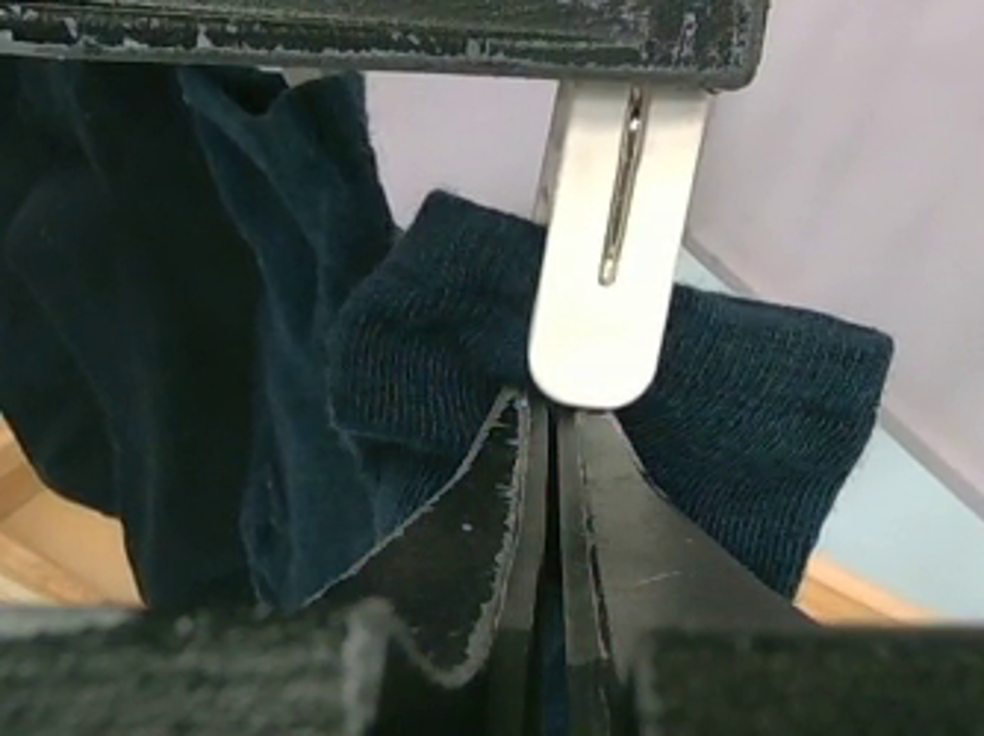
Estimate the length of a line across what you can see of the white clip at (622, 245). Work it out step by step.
Real span ≈ 1.5 cm
Edge pixels: (549, 231), (679, 257)
Span in the image = √((679 − 549)² + (257 − 231)²) = 133 px
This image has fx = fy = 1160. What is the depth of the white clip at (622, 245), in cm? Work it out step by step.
Distance = focal length × real span ÷ span in the image = 1160 × 1.5 ÷ 133 = 13.1 cm
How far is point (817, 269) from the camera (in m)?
0.813
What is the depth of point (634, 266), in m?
0.132
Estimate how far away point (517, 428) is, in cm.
12.6
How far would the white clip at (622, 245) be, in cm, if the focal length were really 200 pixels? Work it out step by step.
Distance = focal length × real span ÷ span in the image = 200 × 1.5 ÷ 133 = 2.3 cm
